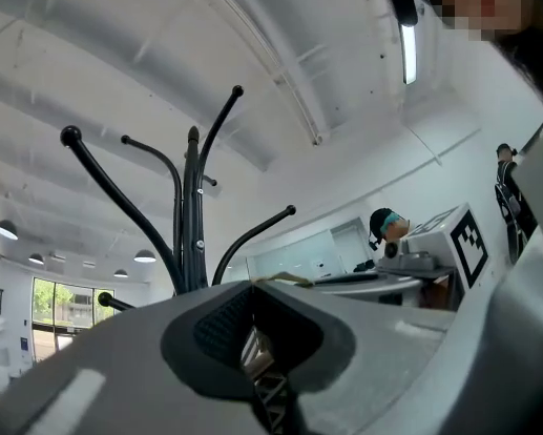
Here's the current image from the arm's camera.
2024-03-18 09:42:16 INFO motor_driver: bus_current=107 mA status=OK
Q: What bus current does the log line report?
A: 107 mA
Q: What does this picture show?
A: A bright white room seen from low down, with a black coat stand rising behind a pale surface, a dark gripper in front, and a mannequin-like head in a black cap near a white box with a black marker pattern.
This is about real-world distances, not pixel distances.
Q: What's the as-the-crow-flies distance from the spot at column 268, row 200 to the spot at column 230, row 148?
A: About 4 feet apart.
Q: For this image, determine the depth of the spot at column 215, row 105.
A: I'd estimate 6 feet.
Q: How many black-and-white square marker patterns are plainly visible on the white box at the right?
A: One
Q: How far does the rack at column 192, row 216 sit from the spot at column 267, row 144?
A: Looks like 9 feet.
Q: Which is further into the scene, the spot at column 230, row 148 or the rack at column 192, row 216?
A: the spot at column 230, row 148
